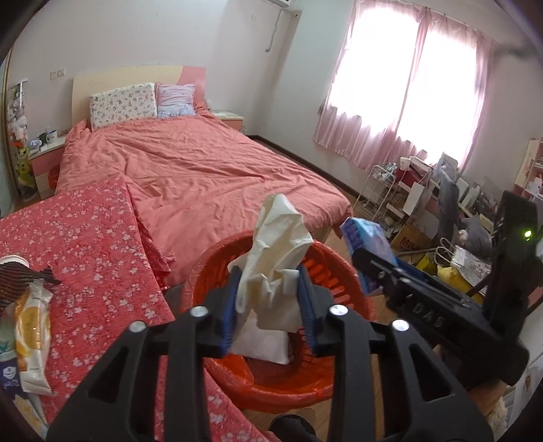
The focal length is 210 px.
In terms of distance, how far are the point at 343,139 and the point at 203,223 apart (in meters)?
2.00

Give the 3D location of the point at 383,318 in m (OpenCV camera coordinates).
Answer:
(0.693, 0.589, 1.048)

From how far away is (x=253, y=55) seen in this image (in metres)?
2.04

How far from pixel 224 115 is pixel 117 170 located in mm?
1647

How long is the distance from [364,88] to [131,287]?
2416 mm

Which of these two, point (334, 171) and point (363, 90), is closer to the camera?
point (363, 90)

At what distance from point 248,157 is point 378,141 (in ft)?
4.66

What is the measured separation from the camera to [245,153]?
1.27 m

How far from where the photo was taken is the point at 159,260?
462 mm

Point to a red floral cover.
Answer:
(85, 238)

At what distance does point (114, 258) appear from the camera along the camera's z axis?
21.6 cm

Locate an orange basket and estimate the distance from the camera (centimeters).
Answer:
(339, 269), 32.8 centimeters

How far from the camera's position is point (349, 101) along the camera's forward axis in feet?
6.23

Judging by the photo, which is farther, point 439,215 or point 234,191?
point 439,215

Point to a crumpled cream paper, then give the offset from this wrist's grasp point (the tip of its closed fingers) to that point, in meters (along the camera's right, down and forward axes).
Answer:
(275, 245), offset (0.003, -0.021, -0.005)

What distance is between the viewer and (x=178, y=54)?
4.815ft

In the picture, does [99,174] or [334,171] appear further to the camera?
[334,171]

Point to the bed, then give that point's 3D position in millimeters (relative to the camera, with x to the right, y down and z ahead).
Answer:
[204, 163], at (-350, -309, 1035)

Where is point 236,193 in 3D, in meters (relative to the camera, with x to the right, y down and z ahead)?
(-0.138, -0.116, 0.841)

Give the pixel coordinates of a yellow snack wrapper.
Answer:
[32,326]

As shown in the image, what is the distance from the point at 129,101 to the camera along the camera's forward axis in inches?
50.90

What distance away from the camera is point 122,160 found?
0.86 meters
